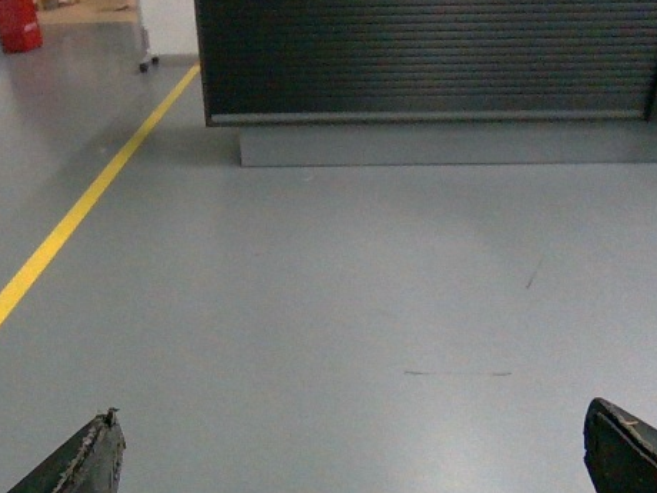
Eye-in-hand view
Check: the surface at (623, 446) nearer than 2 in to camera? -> No.
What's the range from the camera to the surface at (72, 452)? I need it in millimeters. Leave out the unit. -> 83
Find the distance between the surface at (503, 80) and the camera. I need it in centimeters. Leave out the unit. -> 176.9
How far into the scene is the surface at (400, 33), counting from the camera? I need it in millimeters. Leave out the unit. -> 1697
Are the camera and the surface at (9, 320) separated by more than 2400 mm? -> No.
